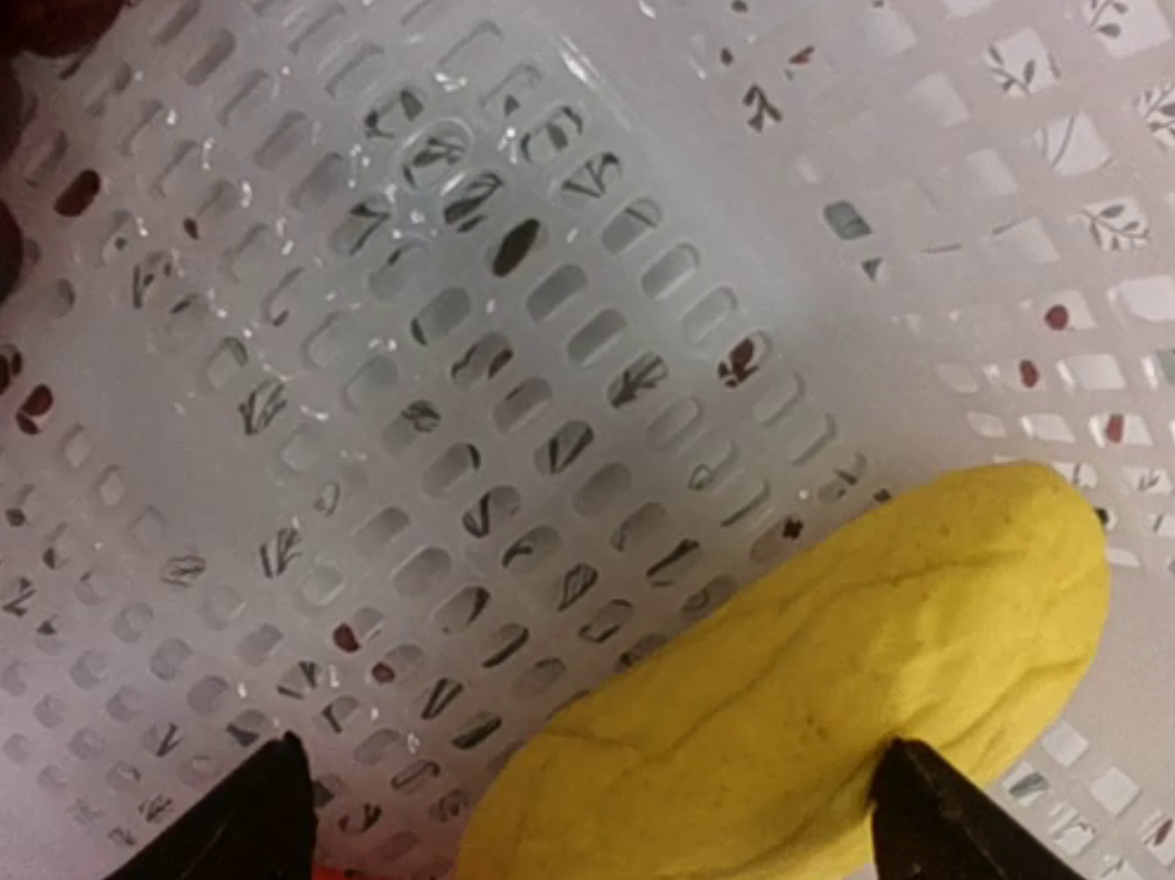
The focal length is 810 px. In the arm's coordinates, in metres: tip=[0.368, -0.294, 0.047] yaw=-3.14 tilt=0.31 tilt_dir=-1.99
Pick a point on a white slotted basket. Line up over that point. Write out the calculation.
White slotted basket: pixel (595, 204)
Spot straight below the gripper: (582, 732)
Gap right in the picture ≈ 0.006 m
Gap up in the picture ≈ 0.074 m
Picture right, in the arm's axes = (cos(yaw), sin(yaw)) = (cos(-3.14), sin(-3.14)) = (-1.000, -0.002)
Picture up, in the arm's axes = (-sin(yaw), cos(yaw)) = (0.002, -1.000)
Move = gap right × picture right + gap up × picture up = 0.006 × (-1.000, -0.002) + 0.074 × (0.002, -1.000) = (-0.006, -0.074) m
New position = tip + move = (0.368, -0.294) + (-0.006, -0.074) = (0.362, -0.368) m
Distance to move = √((-0.006)² + (-0.074)²) = 0.074 m
Lined up already (within 0.02 m)? 0.074 ≥ 0.02, so no
